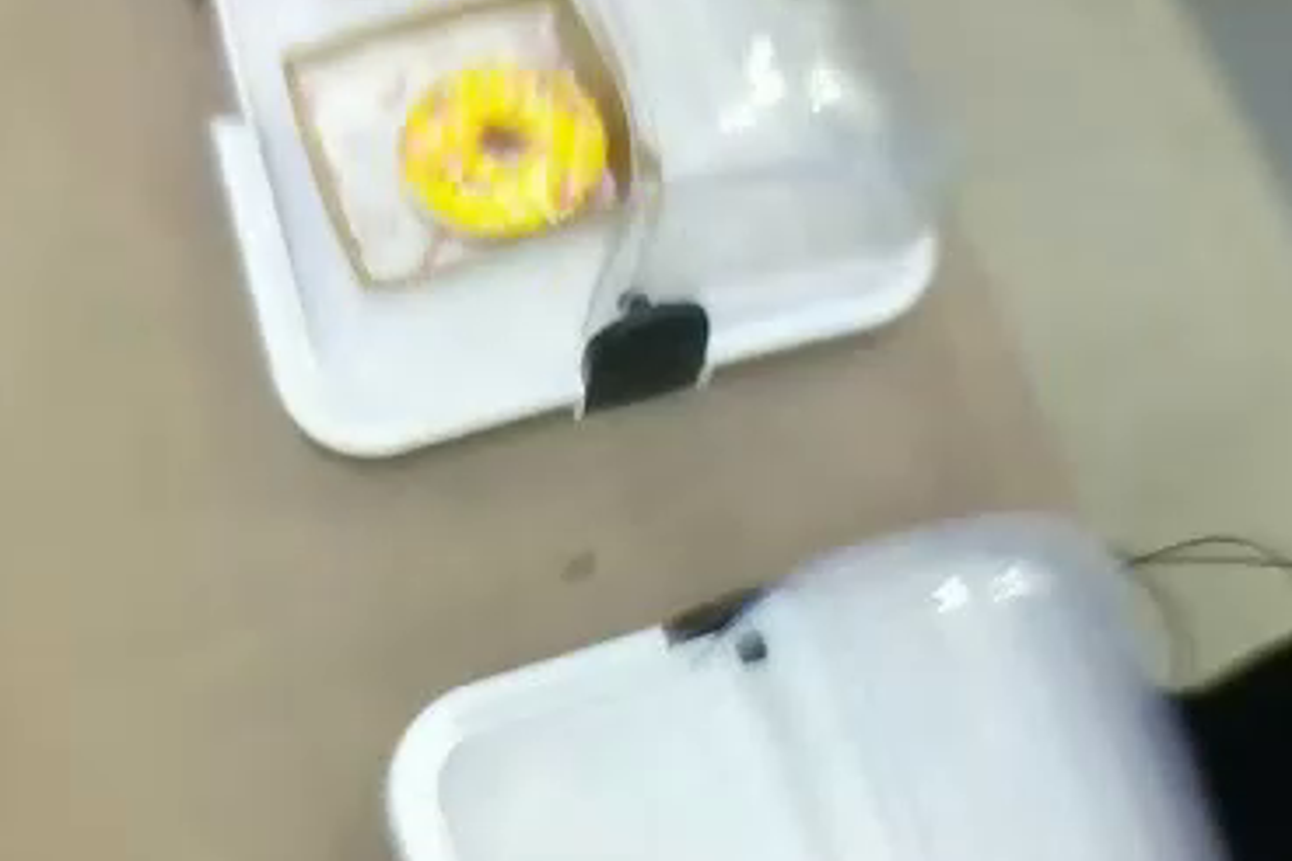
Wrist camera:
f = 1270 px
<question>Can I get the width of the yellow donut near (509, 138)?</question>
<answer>9.3 cm</answer>
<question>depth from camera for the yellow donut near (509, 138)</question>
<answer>54.6 cm</answer>
